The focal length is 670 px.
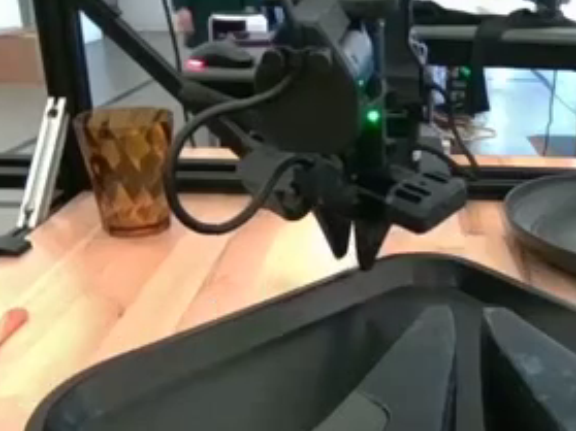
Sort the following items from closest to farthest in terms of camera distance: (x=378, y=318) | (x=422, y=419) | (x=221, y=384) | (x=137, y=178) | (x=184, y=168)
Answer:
1. (x=422, y=419)
2. (x=221, y=384)
3. (x=378, y=318)
4. (x=137, y=178)
5. (x=184, y=168)

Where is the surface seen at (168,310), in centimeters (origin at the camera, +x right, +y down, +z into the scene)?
(-9.2, 7.6, 55.8)

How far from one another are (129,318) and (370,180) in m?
0.22

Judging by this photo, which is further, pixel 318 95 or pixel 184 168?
pixel 184 168

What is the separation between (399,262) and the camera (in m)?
0.56

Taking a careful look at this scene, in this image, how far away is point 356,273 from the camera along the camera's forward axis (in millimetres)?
545

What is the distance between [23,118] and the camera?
426.5cm

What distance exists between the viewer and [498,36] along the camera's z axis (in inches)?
42.19

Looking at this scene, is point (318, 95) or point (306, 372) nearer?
point (318, 95)

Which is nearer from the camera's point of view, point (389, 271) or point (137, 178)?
point (389, 271)

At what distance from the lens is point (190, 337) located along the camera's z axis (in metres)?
0.47

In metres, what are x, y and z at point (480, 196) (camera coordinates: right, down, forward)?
(0.225, -0.022, 0.758)

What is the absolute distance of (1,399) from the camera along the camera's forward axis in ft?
1.51

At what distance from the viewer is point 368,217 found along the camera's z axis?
47.0 cm

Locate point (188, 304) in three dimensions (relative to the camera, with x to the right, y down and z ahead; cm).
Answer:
(-7.7, 7.2, 56.7)

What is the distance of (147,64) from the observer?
761 mm

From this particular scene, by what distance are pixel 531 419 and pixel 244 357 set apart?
0.42 m

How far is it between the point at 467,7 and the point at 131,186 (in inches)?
28.53

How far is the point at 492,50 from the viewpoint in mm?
1084

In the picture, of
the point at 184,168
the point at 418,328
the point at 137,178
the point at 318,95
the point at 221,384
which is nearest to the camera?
the point at 418,328

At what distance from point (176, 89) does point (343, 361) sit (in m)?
0.41

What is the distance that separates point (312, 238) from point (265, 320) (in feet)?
0.65

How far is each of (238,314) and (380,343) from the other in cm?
10.4
